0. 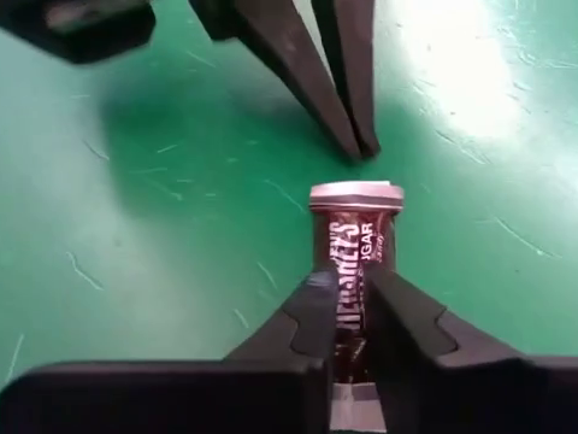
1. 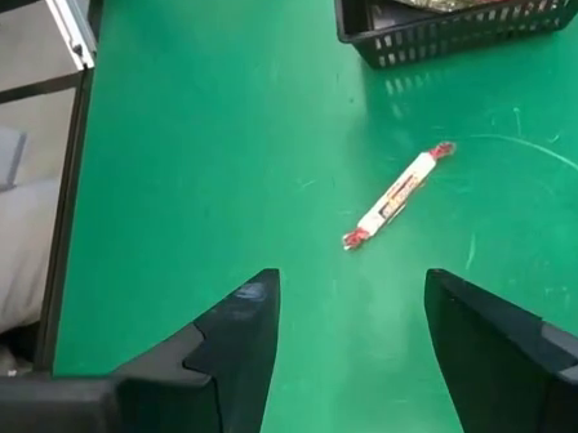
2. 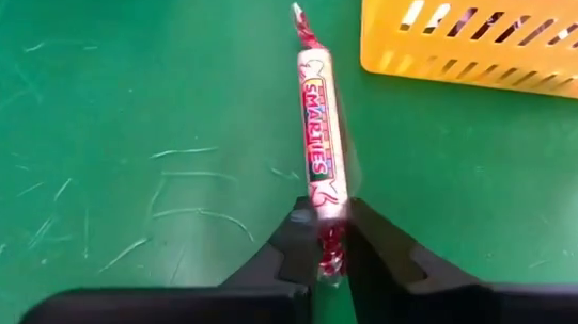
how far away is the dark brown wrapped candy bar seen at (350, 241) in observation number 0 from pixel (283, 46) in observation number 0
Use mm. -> 58 mm.
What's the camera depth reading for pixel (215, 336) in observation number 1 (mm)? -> 69 mm.
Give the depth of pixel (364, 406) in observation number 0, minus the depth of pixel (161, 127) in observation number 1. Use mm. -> -273 mm.
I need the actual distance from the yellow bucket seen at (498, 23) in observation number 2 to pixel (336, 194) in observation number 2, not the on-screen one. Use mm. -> 64 mm.
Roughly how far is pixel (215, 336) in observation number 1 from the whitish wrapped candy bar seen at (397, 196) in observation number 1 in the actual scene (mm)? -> 213 mm.
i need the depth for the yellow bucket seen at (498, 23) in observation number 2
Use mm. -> 90 mm.
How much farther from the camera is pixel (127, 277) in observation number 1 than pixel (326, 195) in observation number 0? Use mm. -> 227 mm.
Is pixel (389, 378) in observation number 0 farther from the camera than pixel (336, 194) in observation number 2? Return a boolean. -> False
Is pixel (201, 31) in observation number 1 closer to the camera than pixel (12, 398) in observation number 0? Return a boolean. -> False
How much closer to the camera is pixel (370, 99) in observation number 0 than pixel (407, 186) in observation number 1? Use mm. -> 144 mm.
